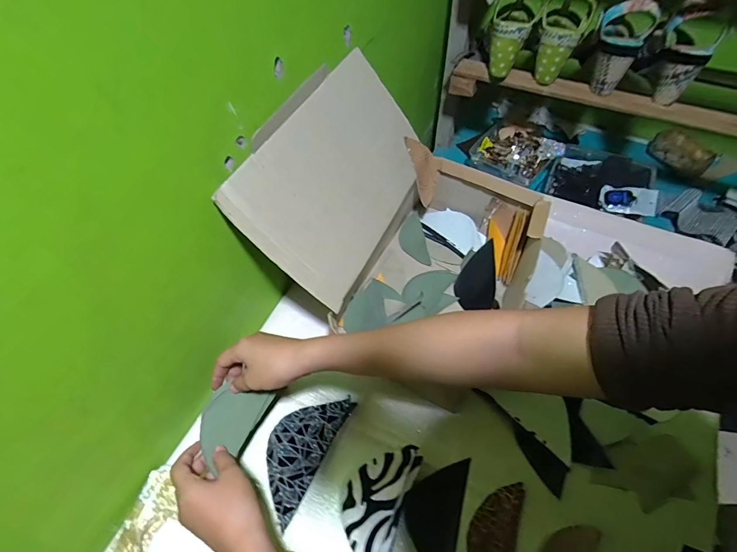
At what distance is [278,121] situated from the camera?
0.431 metres

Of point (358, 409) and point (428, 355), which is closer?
point (428, 355)

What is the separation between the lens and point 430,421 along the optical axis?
19.83 inches

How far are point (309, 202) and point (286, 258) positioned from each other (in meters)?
0.084

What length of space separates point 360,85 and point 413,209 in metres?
0.234

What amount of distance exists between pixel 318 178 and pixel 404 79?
618mm

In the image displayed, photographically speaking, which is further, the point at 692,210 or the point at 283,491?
the point at 692,210

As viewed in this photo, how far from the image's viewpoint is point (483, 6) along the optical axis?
2.174 ft

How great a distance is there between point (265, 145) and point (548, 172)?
0.643 m

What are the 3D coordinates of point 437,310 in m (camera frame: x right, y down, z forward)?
(0.104, 0.052, 0.580)

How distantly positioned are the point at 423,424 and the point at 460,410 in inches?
2.03

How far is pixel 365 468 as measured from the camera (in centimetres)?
40.2

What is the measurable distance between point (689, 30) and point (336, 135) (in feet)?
2.052

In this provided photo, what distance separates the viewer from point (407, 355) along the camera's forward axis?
35.5 centimetres

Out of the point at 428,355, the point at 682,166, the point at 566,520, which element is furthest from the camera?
the point at 682,166

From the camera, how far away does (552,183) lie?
2.651ft

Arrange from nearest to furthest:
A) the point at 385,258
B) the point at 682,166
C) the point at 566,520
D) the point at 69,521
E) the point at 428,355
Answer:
the point at 428,355
the point at 69,521
the point at 566,520
the point at 385,258
the point at 682,166

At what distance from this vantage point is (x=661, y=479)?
1.482 feet

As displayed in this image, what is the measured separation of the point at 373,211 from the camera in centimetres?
54.2

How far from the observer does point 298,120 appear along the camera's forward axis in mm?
451

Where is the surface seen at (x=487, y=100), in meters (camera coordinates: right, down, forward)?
(0.310, -0.458, 1.003)

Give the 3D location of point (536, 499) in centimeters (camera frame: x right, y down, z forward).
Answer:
(19.6, 26.0, 44.9)

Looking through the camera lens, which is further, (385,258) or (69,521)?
(385,258)
